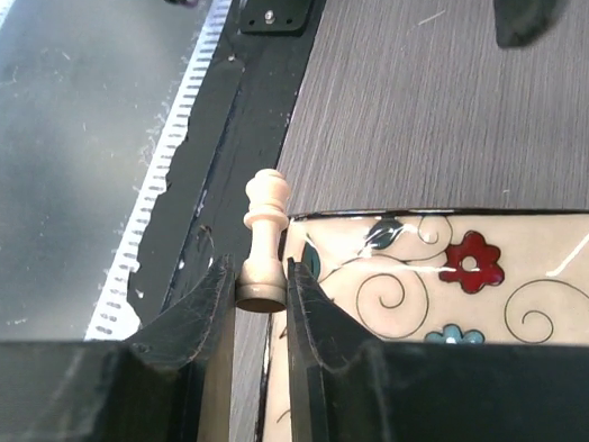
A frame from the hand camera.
Quick check: how far is the spot at pixel (190, 190) from the spot at pixel (487, 358)?
A: 0.649 metres
B: 1.140 metres
C: 2.002 metres
D: 0.370 metres

D

Checking: how far is the spot at pixel (160, 77) from my camera right now?
A: 1.616 metres
B: 0.852 metres
C: 0.449 metres
D: 0.237 metres

C

The spot at pixel (491, 222) is how far from the spot at pixel (33, 154)?
A: 0.457 metres
B: 0.985 metres
C: 0.098 metres
D: 0.212 metres

A

depth from camera for the spot at pixel (491, 222)
A: 0.288 metres
B: 0.203 metres
C: 0.409 metres
D: 0.143 metres

A

How far is the spot at pixel (275, 207) from me, looking through this camera?
A: 0.083 metres
B: 0.262 metres
C: 0.147 metres

C

How far away from the viewer does the spot at pixel (190, 190) sit?
A: 0.610 metres
B: 0.387 metres

B

Give the depth of the spot at pixel (487, 358) relative to the camera.
A: 0.065 metres
B: 0.035 metres

B

As seen in the photo, which lies farther from the camera: the spot at pixel (572, 113) or the spot at pixel (33, 154)?
A: the spot at pixel (572, 113)
B: the spot at pixel (33, 154)

B

